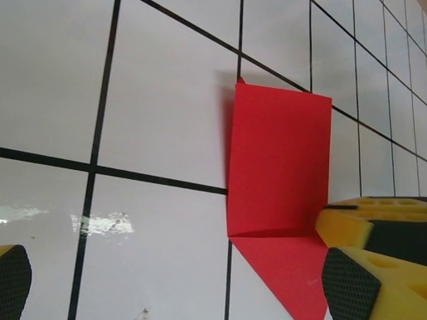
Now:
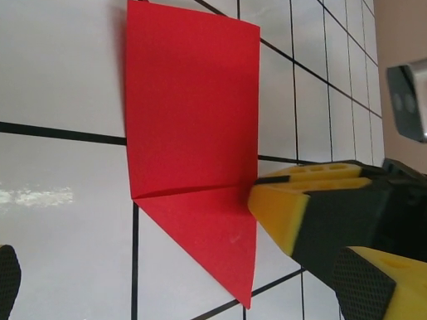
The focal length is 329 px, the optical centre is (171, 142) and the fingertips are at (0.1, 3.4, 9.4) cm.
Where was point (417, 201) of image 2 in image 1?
out of view
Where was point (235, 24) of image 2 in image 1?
[312, 97]
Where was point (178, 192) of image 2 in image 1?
[262, 235]
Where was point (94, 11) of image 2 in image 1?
[206, 89]
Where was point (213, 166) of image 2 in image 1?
[291, 212]
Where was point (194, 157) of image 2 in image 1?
[275, 206]
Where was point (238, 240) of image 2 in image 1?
[314, 283]
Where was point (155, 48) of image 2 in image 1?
[249, 118]
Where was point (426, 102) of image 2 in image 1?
out of view
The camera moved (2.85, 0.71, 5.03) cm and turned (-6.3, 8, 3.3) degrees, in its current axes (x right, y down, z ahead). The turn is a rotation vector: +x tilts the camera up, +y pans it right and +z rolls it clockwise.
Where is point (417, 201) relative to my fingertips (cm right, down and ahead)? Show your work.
In image 1: out of view, so can't triangulate
Depth by eye ≈ 15.1 cm
Right of the camera = (x - centre x) × depth / focal length = (417 - 171) × 15.1 / 329 = 11.3 cm
Down from the camera = (y - centre y) × depth / focal length = (201 - 142) × 15.1 / 329 = 2.7 cm
From the fingertips = (right, down, depth) - fingertips = (11.3, 2.7, 15.1) - (0.1, 3.4, 9.4) = (11.2, -0.7, 5.7) cm
Would the fingertips close on that exact spot? no
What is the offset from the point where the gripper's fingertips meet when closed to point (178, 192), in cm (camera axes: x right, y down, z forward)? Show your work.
In image 1: (262, 235)
Lens distortion: small
Corrected for the turn = (262, 235) rotated by (6.3, -8, -3.3) degrees = (216, 191)
Parallax in x = 216 - 178 = 38 px
Pixels from centre = 216 - 171 = 45 px
Depth = (focal length × move right - pixels from centre × move ahead) / parallax = (329 × 2.85 - 45 × 5.03) / 38 = (937.65 - 226.35) / 38 = 711.3 / 38 = 18.7 cm
Right of the camera = (x - centre x) × depth / focal length = (178 - 171) × 18.7 / 329 = 0.4 cm
Down from the camera = (y - centre y) × depth / focal length = (192 - 142) × 18.7 / 329 = 2.8 cm
From the fingertips = (right, down, depth) - fingertips = (0.4, 2.8, 18.7) - (0.1, 3.4, 9.4) = (0.3, -0.6, 9.3) cm
Would the fingertips close on that exact spot? no
